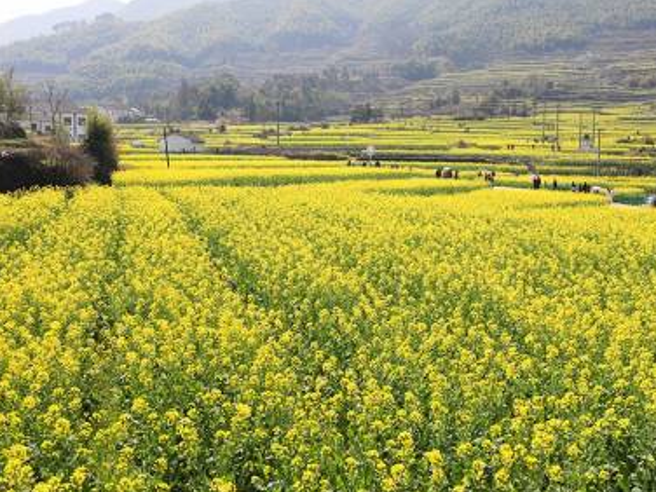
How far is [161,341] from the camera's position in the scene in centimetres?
1409

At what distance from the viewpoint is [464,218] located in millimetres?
32225

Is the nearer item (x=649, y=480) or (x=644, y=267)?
(x=649, y=480)

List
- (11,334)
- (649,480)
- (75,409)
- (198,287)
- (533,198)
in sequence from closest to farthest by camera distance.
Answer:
1. (649,480)
2. (75,409)
3. (11,334)
4. (198,287)
5. (533,198)

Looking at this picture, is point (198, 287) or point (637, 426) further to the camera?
point (198, 287)

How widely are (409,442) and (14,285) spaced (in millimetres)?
11273

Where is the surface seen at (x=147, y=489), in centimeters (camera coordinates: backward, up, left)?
(-804, -241, 178)

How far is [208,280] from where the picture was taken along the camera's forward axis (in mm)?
18907

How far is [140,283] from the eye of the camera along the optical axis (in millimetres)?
18468

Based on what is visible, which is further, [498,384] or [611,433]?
[498,384]

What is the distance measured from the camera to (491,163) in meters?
72.9

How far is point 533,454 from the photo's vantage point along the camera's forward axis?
943 cm

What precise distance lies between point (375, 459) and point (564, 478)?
212cm

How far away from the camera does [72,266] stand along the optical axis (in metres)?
21.6

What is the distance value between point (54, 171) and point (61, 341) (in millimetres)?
30346

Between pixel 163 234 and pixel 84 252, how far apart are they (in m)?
4.32

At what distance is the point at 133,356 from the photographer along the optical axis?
12360 mm

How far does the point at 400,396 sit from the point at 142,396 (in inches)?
154

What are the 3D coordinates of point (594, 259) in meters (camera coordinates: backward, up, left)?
(-24.34, -0.41, -8.34)

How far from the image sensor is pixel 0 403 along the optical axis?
11584 millimetres

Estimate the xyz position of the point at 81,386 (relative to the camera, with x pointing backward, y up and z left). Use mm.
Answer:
(-12661, -2186, 3834)

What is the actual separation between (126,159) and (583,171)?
39.4m

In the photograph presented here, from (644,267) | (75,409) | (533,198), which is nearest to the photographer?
(75,409)
